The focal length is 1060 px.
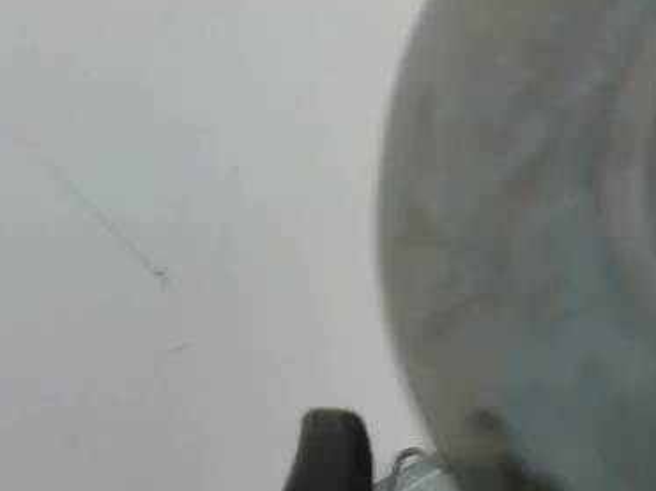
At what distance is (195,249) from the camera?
505 mm

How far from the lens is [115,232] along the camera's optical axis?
0.462 m

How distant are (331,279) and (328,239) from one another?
0.088 ft

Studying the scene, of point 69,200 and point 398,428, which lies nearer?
point 69,200

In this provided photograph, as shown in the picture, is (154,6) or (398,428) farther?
(398,428)

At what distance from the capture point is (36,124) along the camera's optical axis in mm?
412

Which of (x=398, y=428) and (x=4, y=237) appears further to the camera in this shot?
(x=398, y=428)

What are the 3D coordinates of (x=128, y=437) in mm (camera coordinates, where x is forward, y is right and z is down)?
(512, -96, 93)

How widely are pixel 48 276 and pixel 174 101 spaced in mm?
94

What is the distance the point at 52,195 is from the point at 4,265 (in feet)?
0.113

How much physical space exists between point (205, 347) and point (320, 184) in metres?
0.105

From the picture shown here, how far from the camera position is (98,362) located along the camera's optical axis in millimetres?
480

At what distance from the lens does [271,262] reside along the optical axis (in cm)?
55.0

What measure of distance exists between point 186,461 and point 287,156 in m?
0.166

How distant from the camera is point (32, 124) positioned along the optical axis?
1.347 feet

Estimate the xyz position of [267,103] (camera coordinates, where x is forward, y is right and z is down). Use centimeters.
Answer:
(51.0, -2.9, -6.9)

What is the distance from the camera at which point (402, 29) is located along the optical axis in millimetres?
573

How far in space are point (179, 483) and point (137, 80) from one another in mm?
220

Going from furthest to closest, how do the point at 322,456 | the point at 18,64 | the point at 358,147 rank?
the point at 358,147, the point at 18,64, the point at 322,456

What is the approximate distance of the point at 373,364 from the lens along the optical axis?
655 millimetres

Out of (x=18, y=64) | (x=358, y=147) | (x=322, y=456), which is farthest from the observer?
(x=358, y=147)

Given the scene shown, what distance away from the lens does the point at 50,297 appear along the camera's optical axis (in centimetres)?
44.6

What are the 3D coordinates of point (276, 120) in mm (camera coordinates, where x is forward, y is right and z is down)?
(519, -25, -61)
